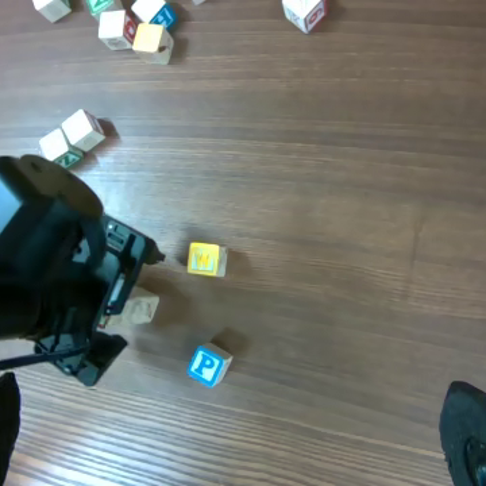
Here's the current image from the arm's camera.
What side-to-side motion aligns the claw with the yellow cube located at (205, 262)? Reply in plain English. Measured sideways from the fingers, the position of the yellow cube located at (205, 262) is 2.6 centimetres left.
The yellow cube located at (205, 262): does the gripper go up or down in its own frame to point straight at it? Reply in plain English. To aim directly at the yellow cube located at (205, 262), the end effector must shift, in its own frame, down.
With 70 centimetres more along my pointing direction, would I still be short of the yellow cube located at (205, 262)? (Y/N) N
